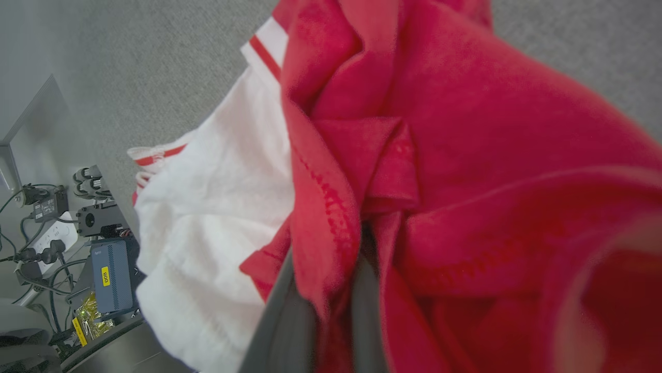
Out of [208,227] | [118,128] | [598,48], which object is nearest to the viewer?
[598,48]

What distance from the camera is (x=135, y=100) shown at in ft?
0.53

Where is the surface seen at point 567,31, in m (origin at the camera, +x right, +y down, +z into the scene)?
(0.084, -0.054, 0.085)

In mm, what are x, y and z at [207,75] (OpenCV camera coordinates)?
(-67, -59, 138)

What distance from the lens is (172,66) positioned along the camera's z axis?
147 millimetres

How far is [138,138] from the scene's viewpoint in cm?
16.3

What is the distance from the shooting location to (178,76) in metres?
0.15

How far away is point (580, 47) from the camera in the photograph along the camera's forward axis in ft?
0.28

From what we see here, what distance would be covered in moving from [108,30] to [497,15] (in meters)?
0.23

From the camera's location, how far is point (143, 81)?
0.16 metres

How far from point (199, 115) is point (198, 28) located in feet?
0.15

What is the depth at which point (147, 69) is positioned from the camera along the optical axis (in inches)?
6.11

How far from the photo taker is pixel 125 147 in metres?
0.17

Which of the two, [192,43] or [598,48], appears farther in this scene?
[192,43]

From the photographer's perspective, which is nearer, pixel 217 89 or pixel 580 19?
pixel 580 19

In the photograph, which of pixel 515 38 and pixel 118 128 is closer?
pixel 515 38

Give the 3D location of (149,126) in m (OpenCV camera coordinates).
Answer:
(-0.114, -0.037, 0.159)

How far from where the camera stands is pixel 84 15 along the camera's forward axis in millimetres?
175

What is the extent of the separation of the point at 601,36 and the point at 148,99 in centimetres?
22.2

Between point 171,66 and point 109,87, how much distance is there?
0.06m

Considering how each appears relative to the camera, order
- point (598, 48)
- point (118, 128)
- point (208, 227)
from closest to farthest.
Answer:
point (598, 48) < point (208, 227) < point (118, 128)

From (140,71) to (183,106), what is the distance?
45 millimetres
